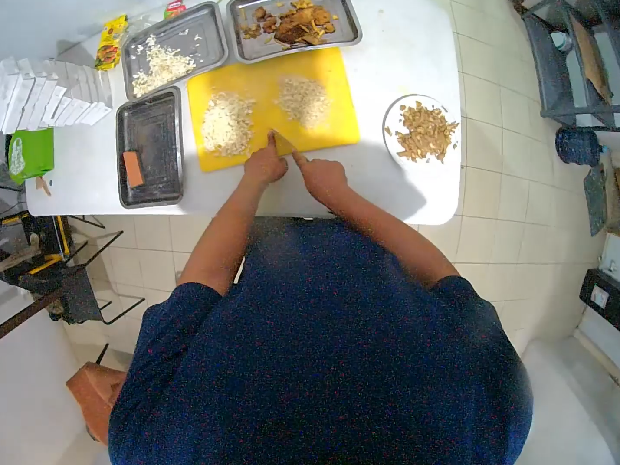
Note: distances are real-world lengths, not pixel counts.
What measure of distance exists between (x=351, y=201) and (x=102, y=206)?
794 millimetres

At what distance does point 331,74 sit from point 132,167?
65.3 cm

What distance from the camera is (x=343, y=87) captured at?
2.127 ft

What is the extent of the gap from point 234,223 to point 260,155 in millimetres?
207

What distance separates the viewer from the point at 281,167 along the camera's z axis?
0.59 meters

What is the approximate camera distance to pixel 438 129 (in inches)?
25.15

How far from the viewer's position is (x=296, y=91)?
0.62 metres

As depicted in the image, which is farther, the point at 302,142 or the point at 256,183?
the point at 302,142

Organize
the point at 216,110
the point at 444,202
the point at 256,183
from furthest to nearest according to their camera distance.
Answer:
the point at 444,202
the point at 216,110
the point at 256,183

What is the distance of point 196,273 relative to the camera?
14.33 inches

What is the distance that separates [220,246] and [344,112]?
0.49 meters

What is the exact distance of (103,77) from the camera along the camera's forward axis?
1.914 ft

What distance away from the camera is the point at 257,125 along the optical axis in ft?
2.19

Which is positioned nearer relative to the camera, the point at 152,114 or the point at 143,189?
the point at 152,114

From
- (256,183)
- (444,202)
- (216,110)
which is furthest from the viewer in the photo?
(444,202)

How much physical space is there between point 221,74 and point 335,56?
318 millimetres

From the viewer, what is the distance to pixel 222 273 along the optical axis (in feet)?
1.20

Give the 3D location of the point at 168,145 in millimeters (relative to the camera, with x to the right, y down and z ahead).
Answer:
(-406, -259, 670)

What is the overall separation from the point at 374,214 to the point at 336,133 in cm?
30.3

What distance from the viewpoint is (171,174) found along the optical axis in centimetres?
68.9

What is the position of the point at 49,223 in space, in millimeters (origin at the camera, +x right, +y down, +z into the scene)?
(-1916, -93, 1259)

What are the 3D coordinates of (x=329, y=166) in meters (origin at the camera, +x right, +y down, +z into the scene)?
(0.041, -0.139, 0.550)

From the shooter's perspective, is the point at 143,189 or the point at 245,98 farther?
the point at 143,189
